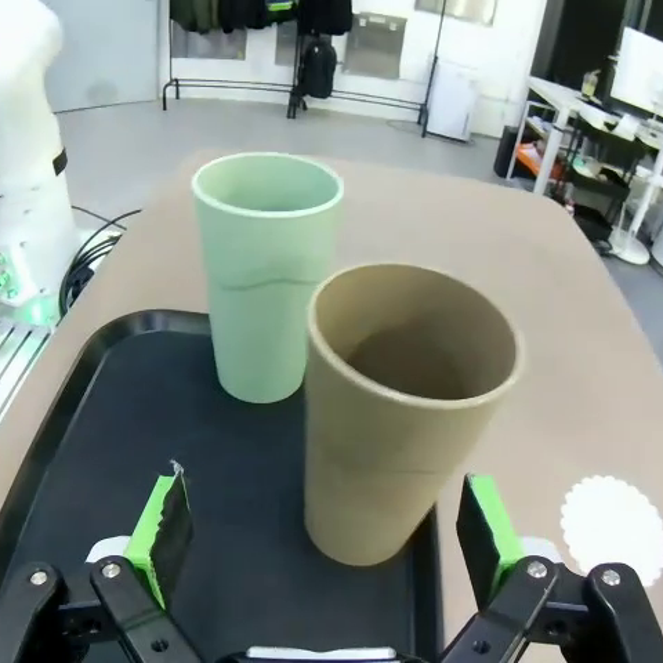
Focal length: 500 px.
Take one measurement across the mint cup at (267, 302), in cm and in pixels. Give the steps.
Real size ≈ 17.1 cm
Edges: (267, 152), (267, 402)
Size in pixels = 402 - 152 = 250 px
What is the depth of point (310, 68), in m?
3.254
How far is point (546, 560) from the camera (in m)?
0.099
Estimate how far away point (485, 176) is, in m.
3.058
